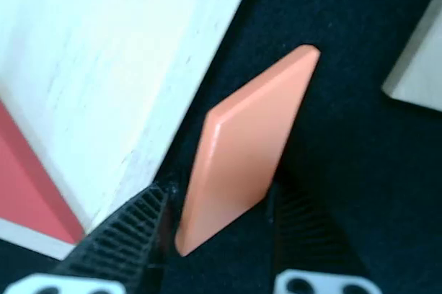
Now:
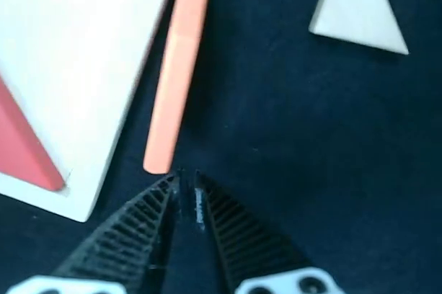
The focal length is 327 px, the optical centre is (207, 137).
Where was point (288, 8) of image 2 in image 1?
[361, 65]
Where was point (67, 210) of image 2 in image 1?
hidden
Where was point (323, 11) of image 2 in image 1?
[406, 76]
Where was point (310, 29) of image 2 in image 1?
[385, 93]
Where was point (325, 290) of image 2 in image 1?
on the gripper
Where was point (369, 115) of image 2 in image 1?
[435, 182]
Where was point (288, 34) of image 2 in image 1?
[356, 94]
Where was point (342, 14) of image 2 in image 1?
[430, 81]
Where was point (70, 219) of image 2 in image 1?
hidden
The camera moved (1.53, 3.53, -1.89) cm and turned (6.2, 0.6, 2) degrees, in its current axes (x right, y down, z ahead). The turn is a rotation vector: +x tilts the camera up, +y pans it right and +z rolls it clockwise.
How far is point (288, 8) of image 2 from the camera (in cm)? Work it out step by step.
In image 1: (361, 65)
Lens distortion: small
With the camera's turn undone = (361, 65) rotated by (-6.2, -0.6, -2) degrees = (352, 97)
Parallax in y = 97 - 8 = 89 px
Pixels from centre = 97 - 137 = -40 px
Depth = (focal length · move down - pixels from centre · move ahead) / parallax = (327 · 3.53 - (-40) · (-1.89)) / 89 = (1154.31 - 75.6) / 89 = 1078.71 / 89 = 12.1 cm
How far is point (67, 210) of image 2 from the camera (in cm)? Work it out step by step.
In image 1: hidden, so can't triangulate
Depth by eye ≈ 15.1 cm
